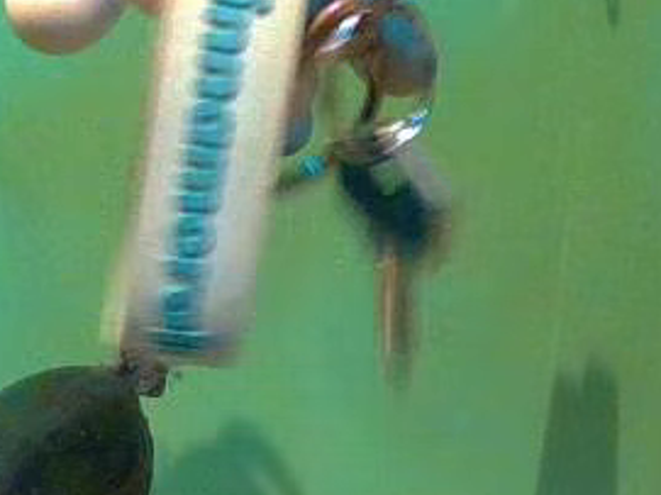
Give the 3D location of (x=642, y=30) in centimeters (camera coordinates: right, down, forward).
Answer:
(7.1, -4.9, 22.7)

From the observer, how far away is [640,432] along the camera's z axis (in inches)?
11.57

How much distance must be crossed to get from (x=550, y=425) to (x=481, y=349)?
1.76 inches

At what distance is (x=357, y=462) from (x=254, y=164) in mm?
141

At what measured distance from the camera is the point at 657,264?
0.266 metres

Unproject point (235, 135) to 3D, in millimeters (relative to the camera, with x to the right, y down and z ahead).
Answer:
(-8, -10, 88)

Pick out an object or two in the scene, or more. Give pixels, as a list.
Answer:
- keys (389,201)

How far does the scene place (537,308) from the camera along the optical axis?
23.9cm

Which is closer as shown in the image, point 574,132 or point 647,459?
point 574,132

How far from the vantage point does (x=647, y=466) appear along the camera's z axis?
0.305m

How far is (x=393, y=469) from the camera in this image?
0.227 meters

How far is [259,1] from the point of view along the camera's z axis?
8.8 cm

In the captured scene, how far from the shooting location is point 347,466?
8.51 inches

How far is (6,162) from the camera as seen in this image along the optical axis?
14.7 centimetres

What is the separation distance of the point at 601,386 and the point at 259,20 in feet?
0.683
